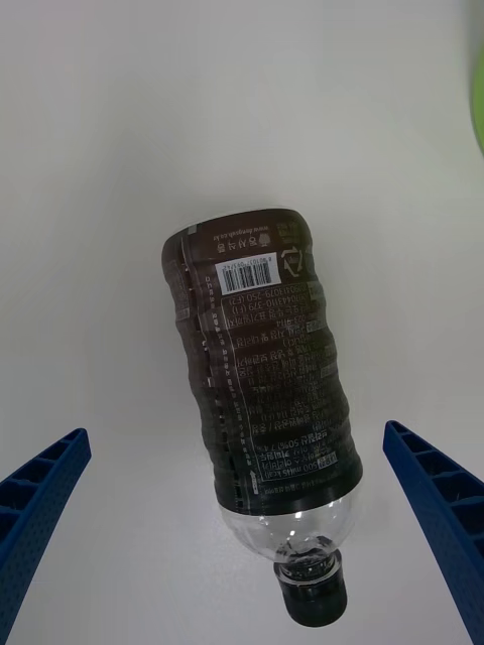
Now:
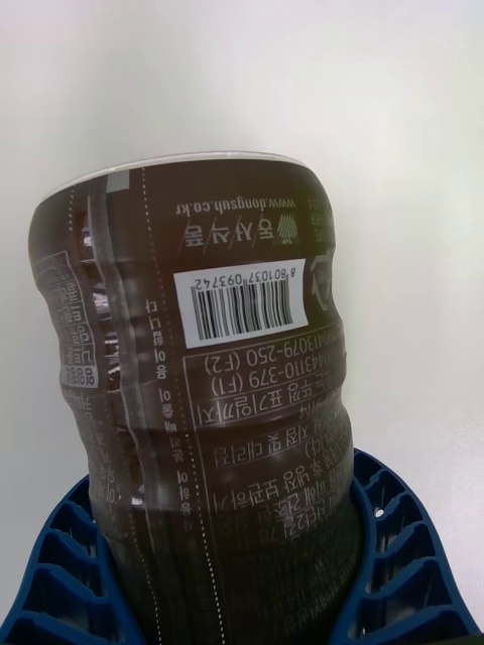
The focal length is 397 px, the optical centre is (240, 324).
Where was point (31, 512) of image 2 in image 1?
[172, 404]
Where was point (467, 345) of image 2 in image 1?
[455, 280]
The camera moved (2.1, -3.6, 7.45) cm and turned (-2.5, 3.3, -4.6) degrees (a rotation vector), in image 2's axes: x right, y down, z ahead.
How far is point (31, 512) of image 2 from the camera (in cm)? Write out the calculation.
Match in image 1: (172, 404)
Lens distortion: small
Without the rotation = (172, 404) rotated by (2.5, -3.3, 4.6) degrees = (143, 380)
Disparity in y = 380 − 512 = -132 px
Pixels from centre = 380 − 324 = 56 px
Depth = (focal length × move down − pixels from centre × move ahead) ÷ disparity = (397 × (-3.6) − 56 × 7.45) ÷ (-132) = (-1429.2 − 417.2) ÷ (-132) = -1846.4 ÷ (-132) = 14.0 cm
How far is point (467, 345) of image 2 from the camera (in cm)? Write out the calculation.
Match in image 1: (455, 280)
Lens distortion: small
Without the rotation = (455, 280) rotated by (2.5, -3.3, 4.6) degrees = (431, 280)
Disparity in y = 280 − 345 = -65 px
Pixels from centre = 280 − 324 = -44 px
Depth = (focal length × move down − pixels from centre × move ahead) ÷ disparity = (397 × (-3.6) − (-44) × 7.45) ÷ (-65) = (-1429.2 − (-327.8)) ÷ (-65) = -1101.4 ÷ (-65) = 16.9 cm
